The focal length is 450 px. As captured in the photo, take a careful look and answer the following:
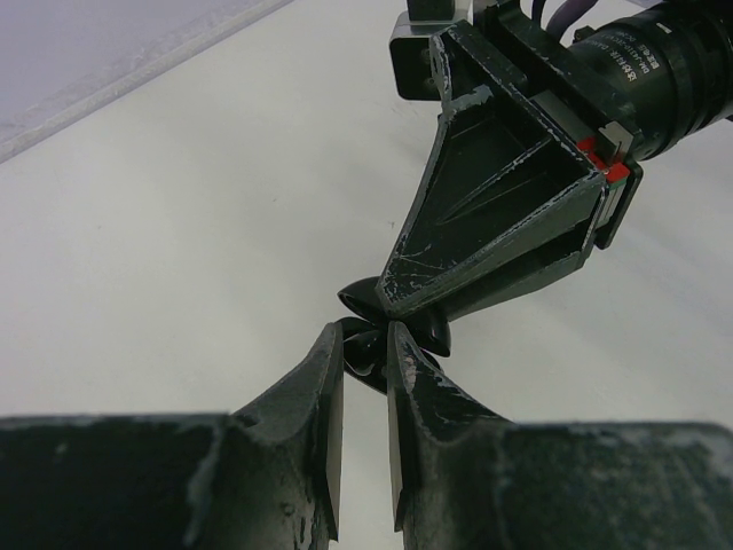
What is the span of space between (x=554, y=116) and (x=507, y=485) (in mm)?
154

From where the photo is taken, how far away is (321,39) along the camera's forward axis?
504 mm

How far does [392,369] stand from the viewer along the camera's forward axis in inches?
4.11

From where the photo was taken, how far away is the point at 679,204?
0.356 m

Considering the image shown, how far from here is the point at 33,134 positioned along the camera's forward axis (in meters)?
0.453

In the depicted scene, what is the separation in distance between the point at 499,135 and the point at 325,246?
21.9 cm

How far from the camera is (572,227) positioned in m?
0.163

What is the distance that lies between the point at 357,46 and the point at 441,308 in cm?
42.7

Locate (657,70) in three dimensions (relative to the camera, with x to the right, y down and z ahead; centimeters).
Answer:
(10.5, -7.5, 16.3)

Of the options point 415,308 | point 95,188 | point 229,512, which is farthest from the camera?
point 95,188

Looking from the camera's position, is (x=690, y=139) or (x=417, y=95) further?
(x=690, y=139)

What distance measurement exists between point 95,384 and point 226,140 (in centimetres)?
24.7

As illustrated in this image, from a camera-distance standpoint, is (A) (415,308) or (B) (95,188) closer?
(A) (415,308)

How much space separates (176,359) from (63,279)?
0.452 ft

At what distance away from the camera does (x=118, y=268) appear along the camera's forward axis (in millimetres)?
374

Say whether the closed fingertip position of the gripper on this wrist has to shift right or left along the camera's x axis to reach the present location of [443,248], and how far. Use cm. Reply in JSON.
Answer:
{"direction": "right", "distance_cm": 2.7}

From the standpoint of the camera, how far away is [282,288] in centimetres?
35.0

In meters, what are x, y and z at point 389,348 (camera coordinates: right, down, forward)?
(0.004, 0.020, 0.118)

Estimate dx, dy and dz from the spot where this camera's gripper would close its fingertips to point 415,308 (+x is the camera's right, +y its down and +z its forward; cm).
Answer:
(1.6, -0.8, 0.2)

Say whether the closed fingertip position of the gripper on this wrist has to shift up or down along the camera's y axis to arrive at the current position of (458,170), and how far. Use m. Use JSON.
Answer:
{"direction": "up", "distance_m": 0.058}

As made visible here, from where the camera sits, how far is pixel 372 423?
0.294 meters

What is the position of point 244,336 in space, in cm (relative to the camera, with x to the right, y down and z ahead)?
(-9.6, 4.6, 33.3)

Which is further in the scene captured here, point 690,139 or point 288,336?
point 690,139

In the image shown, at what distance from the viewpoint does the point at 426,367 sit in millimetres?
103

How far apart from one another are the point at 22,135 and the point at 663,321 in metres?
0.602

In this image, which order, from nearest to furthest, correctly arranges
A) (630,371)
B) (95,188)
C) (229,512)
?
1. (229,512)
2. (630,371)
3. (95,188)

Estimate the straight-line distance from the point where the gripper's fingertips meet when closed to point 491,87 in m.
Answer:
0.102
